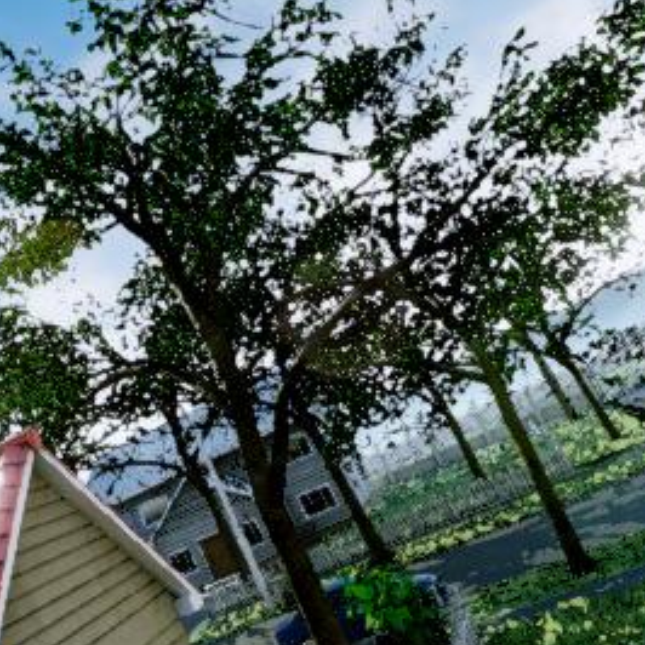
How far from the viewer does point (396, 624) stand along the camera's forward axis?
49.6 ft

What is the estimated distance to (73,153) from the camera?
10300 mm

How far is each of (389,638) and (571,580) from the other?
1047 cm

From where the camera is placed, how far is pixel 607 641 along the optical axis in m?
14.4

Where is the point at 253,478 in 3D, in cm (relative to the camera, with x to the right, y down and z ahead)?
(-118, 240, 1209)

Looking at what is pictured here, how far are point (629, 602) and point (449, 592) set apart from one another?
730cm

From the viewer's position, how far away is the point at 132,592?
1219cm

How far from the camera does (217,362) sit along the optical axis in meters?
12.3

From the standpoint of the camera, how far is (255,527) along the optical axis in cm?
4050

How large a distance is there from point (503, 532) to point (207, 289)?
17735 mm

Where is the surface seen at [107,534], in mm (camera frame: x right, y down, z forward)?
(-3547, 3419, 12239)

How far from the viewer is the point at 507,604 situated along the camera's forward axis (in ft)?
62.0

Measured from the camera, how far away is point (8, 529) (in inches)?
368

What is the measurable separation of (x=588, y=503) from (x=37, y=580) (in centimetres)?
2010

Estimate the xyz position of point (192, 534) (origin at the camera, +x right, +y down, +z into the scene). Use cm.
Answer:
(-721, 1118, 4095)

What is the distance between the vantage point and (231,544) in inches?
1399

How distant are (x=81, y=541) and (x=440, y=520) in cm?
2369
